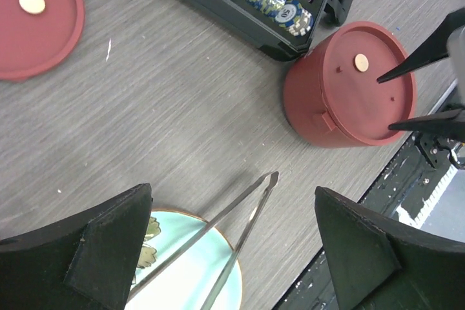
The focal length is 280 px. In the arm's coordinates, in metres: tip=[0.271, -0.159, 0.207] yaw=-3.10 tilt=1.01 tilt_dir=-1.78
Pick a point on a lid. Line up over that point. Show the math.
Lid: at (367, 104)
Going straight down, the gripper lands at: (174, 185)
Gap right in the image ≈ 0.207 m
Gap up in the image ≈ 0.095 m
Image right, in the arm's axes = (cos(yaw), sin(yaw)) = (cos(-3.10), sin(-3.10)) = (-0.999, -0.042)
Image up, in the arm's axes = (-sin(yaw), cos(yaw)) = (0.042, -0.999)
Move = gap right × image right + gap up × image up = 0.207 × (-0.999, -0.042) + 0.095 × (0.042, -0.999) = (-0.203, -0.104) m
Goal = tip + move = (0.271, -0.159) + (-0.203, -0.104) = (0.068, -0.263) m
Length of the move = √((-0.203)² + (-0.104)²) = 0.228 m
Already lined up (within 0.02 m)? 0.228 ≥ 0.02, so no
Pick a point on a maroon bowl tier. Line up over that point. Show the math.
Maroon bowl tier: at (342, 108)
Going straight down, the gripper lands at: (174, 185)
Gap right in the image ≈ 0.170 m
Gap up in the image ≈ 0.087 m
Image right, in the arm's axes = (cos(yaw), sin(yaw)) = (cos(-3.10), sin(-3.10)) = (-0.999, -0.042)
Image up, in the arm's axes = (-sin(yaw), cos(yaw)) = (0.042, -0.999)
Move = gap right × image right + gap up × image up = 0.170 × (-0.999, -0.042) + 0.087 × (0.042, -0.999) = (-0.166, -0.094) m
Goal = tip + move = (0.271, -0.159) + (-0.166, -0.094) = (0.105, -0.253) m
Length of the move = √((-0.166)² + (-0.094)²) = 0.191 m
Already lined up (within 0.02 m)? 0.191 ≥ 0.02, so no
